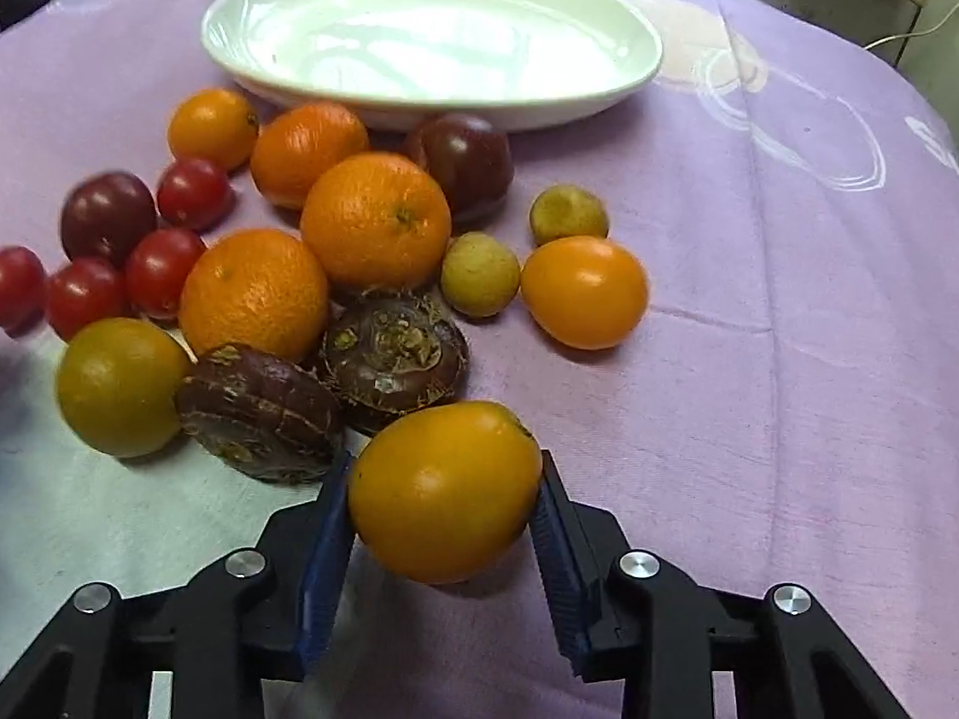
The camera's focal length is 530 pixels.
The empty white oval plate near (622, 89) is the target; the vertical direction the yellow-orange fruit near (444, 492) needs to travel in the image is up.
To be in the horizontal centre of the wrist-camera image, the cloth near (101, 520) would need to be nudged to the right.
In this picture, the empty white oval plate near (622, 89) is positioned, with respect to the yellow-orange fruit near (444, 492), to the right.
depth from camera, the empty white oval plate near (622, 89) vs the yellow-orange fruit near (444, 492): farther
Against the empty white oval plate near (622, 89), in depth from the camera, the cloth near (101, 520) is closer.
